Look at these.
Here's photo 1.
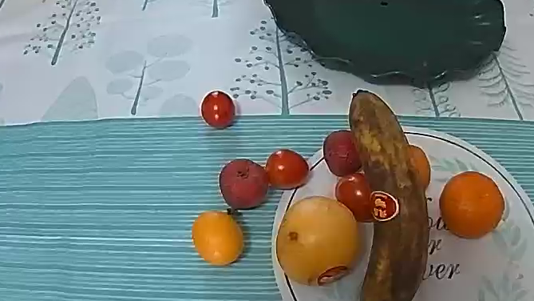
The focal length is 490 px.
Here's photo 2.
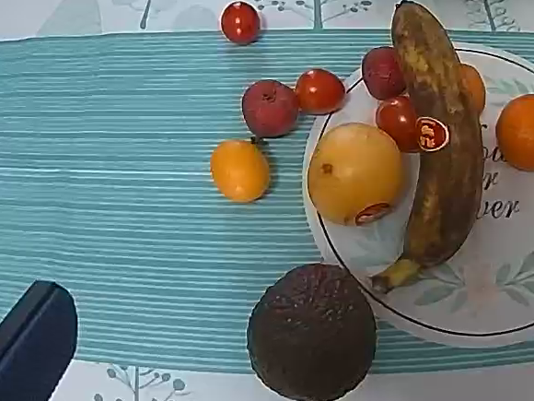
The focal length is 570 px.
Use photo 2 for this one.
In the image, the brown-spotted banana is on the right.
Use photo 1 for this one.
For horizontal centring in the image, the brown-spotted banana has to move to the left.
